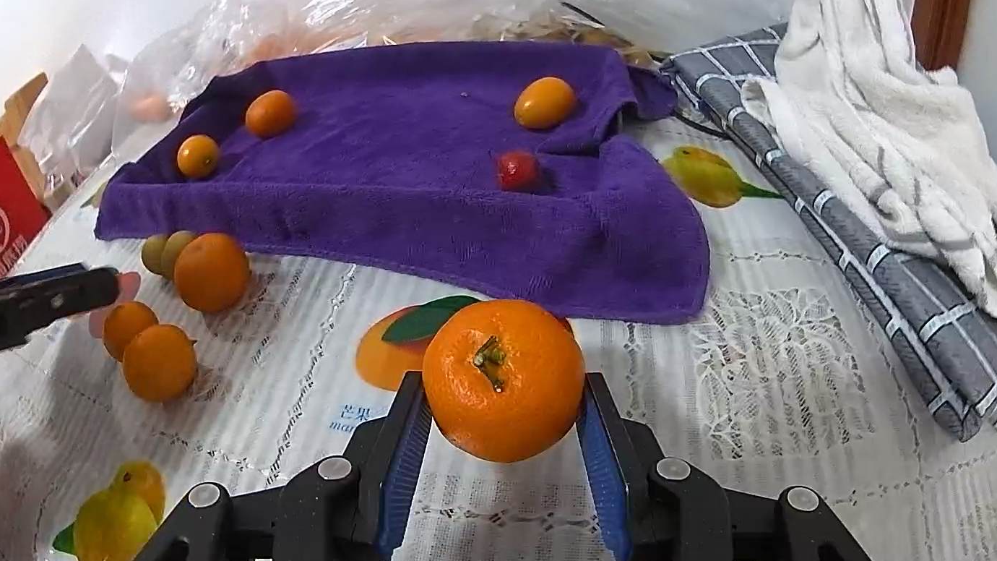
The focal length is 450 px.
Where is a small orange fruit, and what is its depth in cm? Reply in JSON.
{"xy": [501, 367], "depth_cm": 9.7}
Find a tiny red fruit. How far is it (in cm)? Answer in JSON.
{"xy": [516, 168], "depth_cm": 21.3}
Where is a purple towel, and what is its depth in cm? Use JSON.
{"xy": [364, 168], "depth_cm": 25.4}
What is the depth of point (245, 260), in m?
0.19
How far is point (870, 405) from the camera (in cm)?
12.7
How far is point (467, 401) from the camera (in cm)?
9.5
